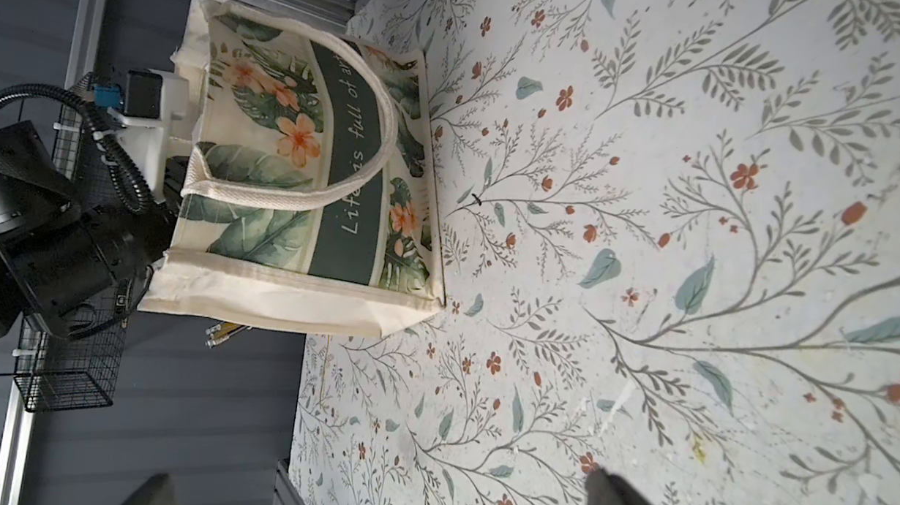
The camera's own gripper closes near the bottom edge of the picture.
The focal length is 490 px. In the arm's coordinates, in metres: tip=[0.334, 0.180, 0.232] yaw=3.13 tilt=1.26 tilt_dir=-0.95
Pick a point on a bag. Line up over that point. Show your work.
Bag: pixel (307, 248)
Where the gripper would land: (873, 471)
Gap right in the picture ≈ -0.272 m
Gap up in the picture ≈ 0.152 m
Picture right, in the arm's axes = (cos(yaw), sin(yaw)) = (cos(3.13), sin(3.13)) = (-1.000, 0.012)
Picture up, in the arm's axes = (-sin(yaw), cos(yaw)) = (-0.012, -1.000)
Move = gap right × picture right + gap up × picture up = -0.272 × (-1.000, 0.012) + 0.152 × (-0.012, -1.000) = (0.270, -0.155) m
New position = tip + move = (0.334, 0.180) + (0.270, -0.155) = (0.604, 0.025) m
Length of the move = √(0.270² + (-0.155)²) = 0.311 m
Lined up already (within 0.02 m)? 0.311 ≥ 0.02, so no
